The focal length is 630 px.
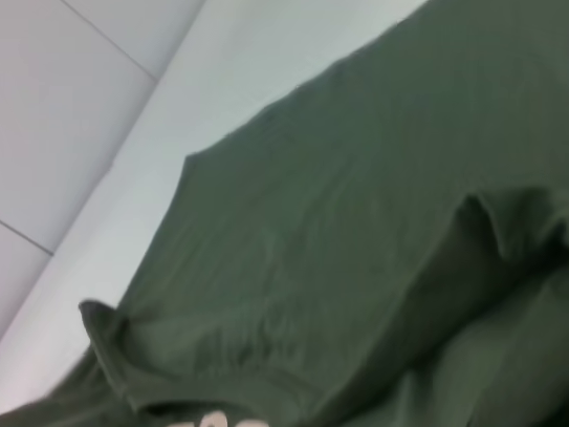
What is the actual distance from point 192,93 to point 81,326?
40.1 cm

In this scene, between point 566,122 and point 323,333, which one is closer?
point 566,122

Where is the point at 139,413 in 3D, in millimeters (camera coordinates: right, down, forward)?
(-108, 150, 484)

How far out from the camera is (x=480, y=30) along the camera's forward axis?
44.2 centimetres

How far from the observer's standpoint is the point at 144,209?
0.816 meters

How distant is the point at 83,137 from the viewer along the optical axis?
1.113 meters

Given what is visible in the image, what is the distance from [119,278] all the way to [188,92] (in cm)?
37.5

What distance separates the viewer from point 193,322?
50.9cm

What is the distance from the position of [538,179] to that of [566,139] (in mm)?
26

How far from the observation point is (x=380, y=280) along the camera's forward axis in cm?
37.2

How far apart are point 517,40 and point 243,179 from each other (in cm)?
29.0

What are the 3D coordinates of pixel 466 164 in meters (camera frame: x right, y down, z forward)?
(0.108, -0.029, 0.373)

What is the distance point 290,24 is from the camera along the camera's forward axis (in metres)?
0.796

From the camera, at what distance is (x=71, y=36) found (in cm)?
112.4

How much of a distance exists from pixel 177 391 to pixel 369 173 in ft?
0.676

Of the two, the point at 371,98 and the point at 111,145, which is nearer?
the point at 371,98

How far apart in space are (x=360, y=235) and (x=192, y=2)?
3.346 feet

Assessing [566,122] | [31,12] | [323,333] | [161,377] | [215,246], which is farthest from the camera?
[31,12]

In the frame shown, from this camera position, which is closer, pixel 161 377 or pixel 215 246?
pixel 161 377

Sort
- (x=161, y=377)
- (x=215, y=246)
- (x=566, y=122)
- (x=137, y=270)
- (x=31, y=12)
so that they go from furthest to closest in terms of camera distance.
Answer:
(x=31, y=12) > (x=137, y=270) > (x=215, y=246) > (x=161, y=377) > (x=566, y=122)

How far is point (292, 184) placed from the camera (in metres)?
0.526

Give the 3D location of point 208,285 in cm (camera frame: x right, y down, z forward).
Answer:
(-6.4, 6.0, 53.3)

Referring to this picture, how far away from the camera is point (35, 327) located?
869mm
